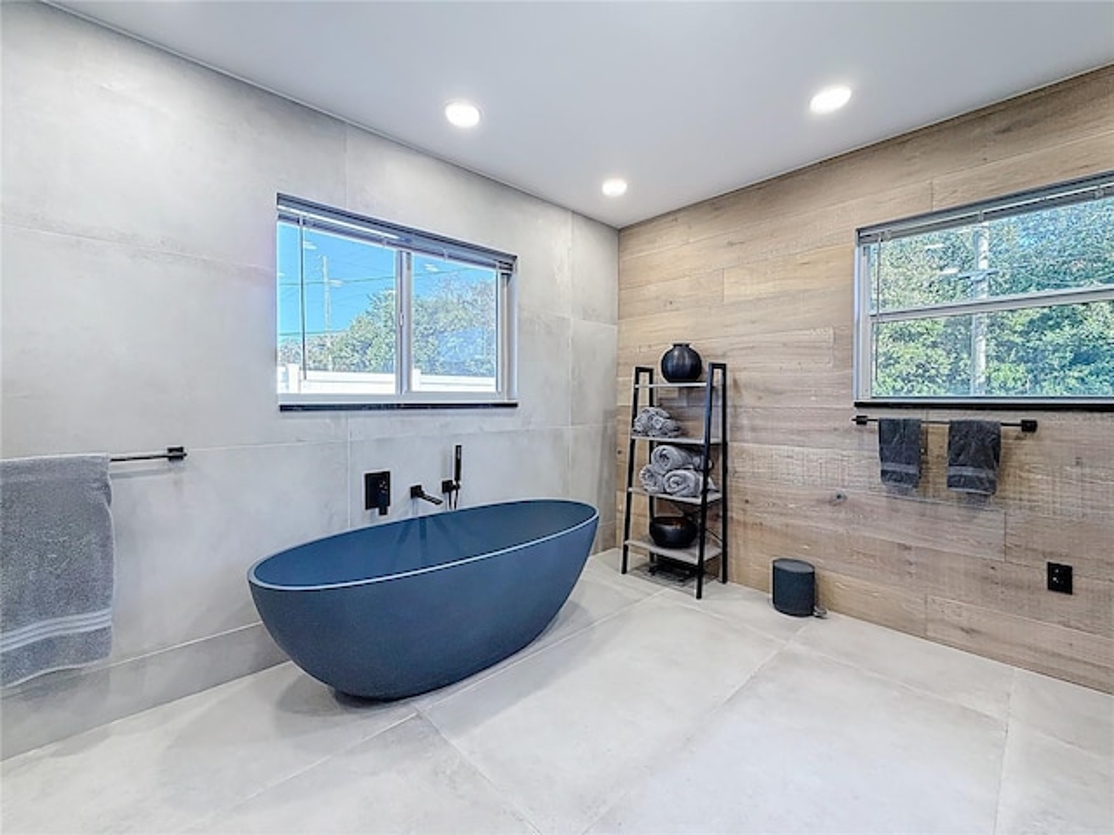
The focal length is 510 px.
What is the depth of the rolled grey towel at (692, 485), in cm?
320.9
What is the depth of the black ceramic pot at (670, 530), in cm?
330.9
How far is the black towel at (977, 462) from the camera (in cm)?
228.7
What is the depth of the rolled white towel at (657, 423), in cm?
346.5
